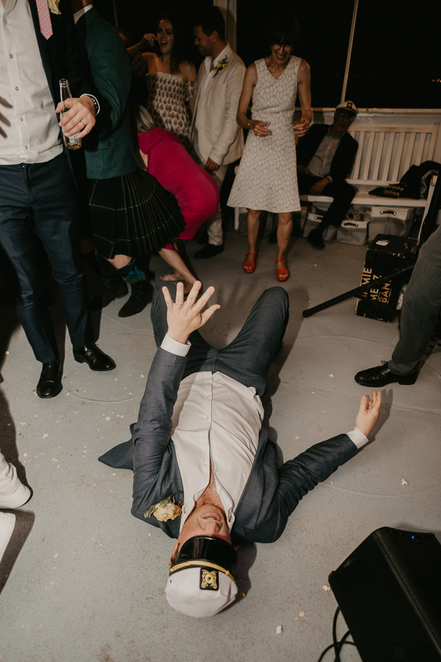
> check: width of the black dress shoe at (383, 377) < 0.05 metres?
nope
> how big is the beer bottle at (63, 96) lengthwise
Use a full sentence.
The longest visible dimension of the beer bottle at (63, 96) is 0.26 metres.
> I'm about to grab the captain's hat at (203, 577). How wide is it? Use a full sentence.
From the image, the width of the captain's hat at (203, 577) is estimated at 0.21 metres.
> Is the black dress shoe at (383, 377) nearer the camera than the beer bottle at (63, 96), or is it the reverse? Use a full sentence.
Looking at the black dress shoe at (383, 377) and the beer bottle at (63, 96), the camera sits closer to the beer bottle.
> Which of the captain's hat at (203, 577) and the white trousers at (218, 181) is at the front, depth-wise? Use a full sentence.
Between the captain's hat at (203, 577) and the white trousers at (218, 181), the one closer to the camera is the captain's hat.
